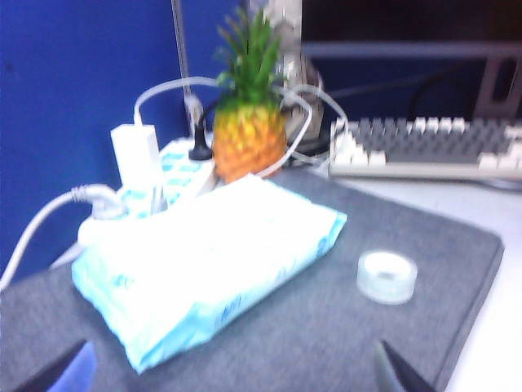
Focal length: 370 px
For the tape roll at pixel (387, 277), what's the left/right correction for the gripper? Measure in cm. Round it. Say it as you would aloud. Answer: Eleven centimetres right.
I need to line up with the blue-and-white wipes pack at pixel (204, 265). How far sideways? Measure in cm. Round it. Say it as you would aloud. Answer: Four centimetres left.
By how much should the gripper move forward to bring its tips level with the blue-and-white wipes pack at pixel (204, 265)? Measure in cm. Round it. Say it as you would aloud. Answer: Fifteen centimetres.
